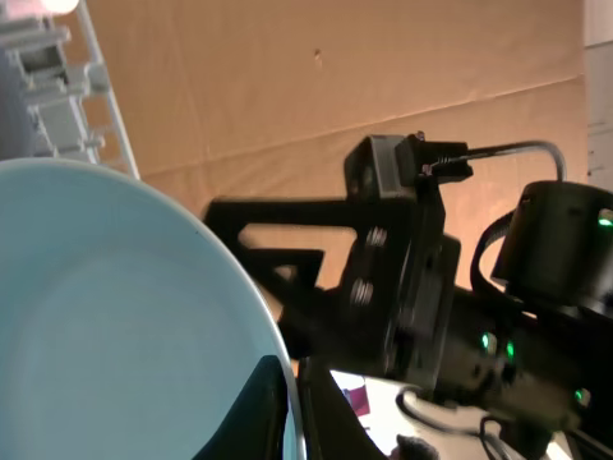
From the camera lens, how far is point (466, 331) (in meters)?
0.186

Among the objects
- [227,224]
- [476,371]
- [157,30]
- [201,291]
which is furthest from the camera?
[157,30]

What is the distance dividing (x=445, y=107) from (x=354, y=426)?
25.93 inches

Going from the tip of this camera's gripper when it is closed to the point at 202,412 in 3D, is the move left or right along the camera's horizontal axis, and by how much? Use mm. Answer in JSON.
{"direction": "left", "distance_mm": 26}

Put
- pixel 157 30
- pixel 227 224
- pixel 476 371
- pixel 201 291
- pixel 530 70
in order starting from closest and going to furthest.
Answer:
pixel 201 291 < pixel 227 224 < pixel 476 371 < pixel 157 30 < pixel 530 70

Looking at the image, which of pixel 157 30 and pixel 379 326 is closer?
pixel 379 326

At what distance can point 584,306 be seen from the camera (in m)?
0.194

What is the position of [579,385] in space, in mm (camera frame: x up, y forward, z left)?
(-75, 202, -131)

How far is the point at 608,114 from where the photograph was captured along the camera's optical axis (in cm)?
189.7

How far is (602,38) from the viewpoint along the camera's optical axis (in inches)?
71.40

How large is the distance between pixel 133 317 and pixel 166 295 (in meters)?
0.013

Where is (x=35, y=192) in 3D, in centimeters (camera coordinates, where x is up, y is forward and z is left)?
(0.9, 9.7, 6.5)

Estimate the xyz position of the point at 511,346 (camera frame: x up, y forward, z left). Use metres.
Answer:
(-0.054, 0.193, -0.094)

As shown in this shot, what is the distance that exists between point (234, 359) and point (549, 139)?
28.36 inches

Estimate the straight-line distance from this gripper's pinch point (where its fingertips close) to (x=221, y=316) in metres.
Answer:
0.028

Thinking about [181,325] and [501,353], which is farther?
[501,353]

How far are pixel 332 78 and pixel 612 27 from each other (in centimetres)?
181.6

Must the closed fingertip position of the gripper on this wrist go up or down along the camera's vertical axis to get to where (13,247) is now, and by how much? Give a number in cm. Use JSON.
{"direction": "up", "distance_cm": 2.9}

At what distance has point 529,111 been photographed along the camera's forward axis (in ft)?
2.170

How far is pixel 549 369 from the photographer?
19.8cm

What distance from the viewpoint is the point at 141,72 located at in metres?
0.596

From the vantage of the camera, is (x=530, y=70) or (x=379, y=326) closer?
(x=379, y=326)

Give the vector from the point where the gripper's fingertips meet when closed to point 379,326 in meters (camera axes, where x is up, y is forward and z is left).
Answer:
(0.004, 0.034, -0.026)

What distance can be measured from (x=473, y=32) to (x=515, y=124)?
0.516 feet

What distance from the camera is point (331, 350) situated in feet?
0.427

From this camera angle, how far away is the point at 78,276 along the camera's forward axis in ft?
0.377

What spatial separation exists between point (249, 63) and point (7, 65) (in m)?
0.379
